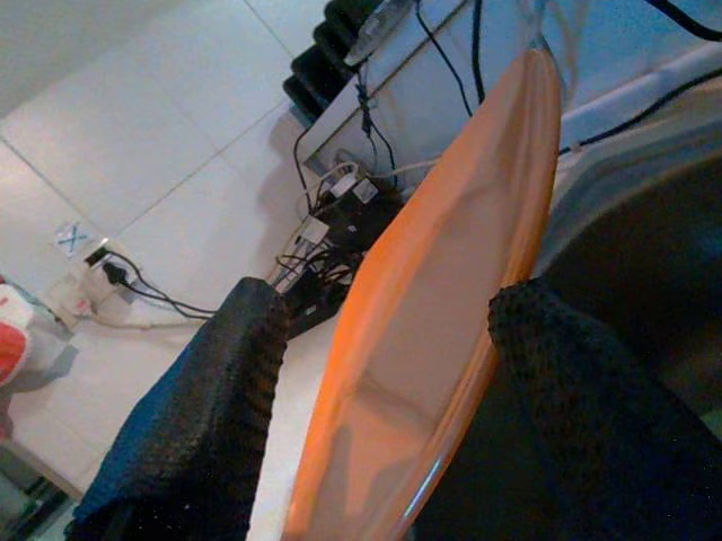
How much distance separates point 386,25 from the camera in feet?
1.699

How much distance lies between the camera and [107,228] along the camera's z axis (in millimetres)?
855

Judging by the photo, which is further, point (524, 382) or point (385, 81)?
point (385, 81)

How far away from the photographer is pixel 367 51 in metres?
0.566

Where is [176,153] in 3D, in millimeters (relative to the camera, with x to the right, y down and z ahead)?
(-371, -226, 906)

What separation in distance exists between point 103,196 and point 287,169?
0.360m

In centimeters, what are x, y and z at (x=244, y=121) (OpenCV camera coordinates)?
(-24.8, -30.6, 95.4)

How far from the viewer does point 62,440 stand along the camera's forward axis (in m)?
0.817

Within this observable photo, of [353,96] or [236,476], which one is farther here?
[353,96]

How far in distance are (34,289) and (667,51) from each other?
981mm

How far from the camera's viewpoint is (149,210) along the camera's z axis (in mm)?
882

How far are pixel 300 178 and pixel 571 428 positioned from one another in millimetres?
957

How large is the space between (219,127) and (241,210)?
0.176 meters

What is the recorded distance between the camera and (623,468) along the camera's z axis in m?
0.063

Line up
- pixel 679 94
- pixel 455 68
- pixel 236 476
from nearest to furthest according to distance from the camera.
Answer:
1. pixel 236 476
2. pixel 679 94
3. pixel 455 68

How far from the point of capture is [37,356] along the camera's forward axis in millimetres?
801

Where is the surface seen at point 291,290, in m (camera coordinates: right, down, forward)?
(-0.115, 0.040, 0.745)

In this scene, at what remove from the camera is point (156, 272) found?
0.879 m

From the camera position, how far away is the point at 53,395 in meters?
0.815

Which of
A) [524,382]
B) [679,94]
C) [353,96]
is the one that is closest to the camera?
[524,382]

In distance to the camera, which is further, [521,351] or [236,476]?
[521,351]

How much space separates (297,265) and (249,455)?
0.834 metres
